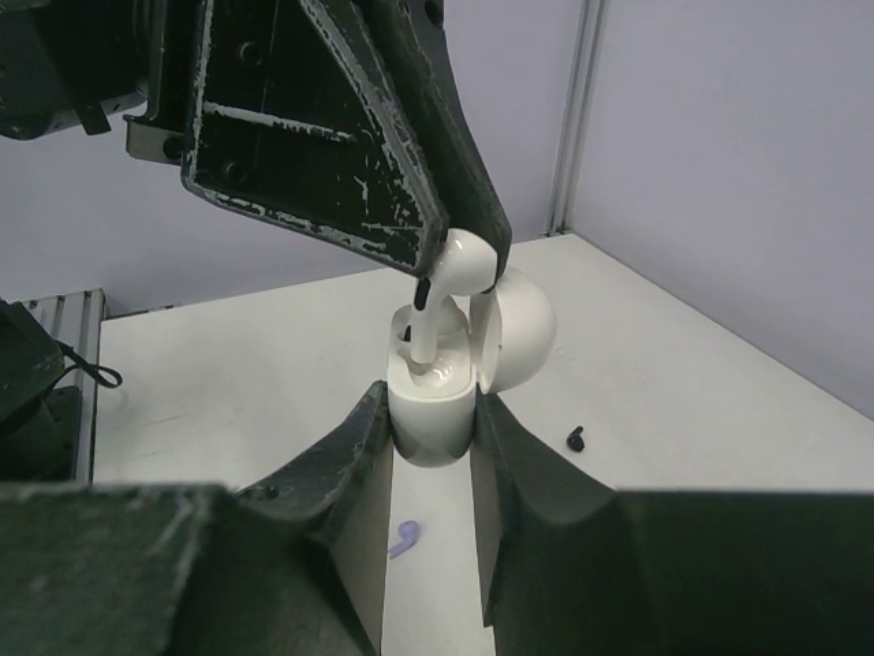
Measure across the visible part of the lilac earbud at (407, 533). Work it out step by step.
Physical span ≈ 3.0 cm
Edges: (395, 558), (414, 520)
Span in pixels = √((414 − 395)² + (558 − 520)²) = 42 px
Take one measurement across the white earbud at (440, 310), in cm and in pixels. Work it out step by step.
Physical span ≈ 3.3 cm
Edges: (412, 360), (482, 239)
Span in pixels = √((482 − 412)² + (360 − 239)²) = 140 px
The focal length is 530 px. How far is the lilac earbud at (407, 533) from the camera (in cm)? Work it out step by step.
Depth = focal length × physical span ÷ span in pixels = 530 × 3.0 ÷ 42 = 37.9 cm
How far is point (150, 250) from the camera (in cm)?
69.5
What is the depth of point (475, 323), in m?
0.129
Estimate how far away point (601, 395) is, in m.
0.551
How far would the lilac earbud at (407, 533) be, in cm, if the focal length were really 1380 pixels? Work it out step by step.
Depth = focal length × physical span ÷ span in pixels = 1380 × 3.0 ÷ 42 = 98.6 cm
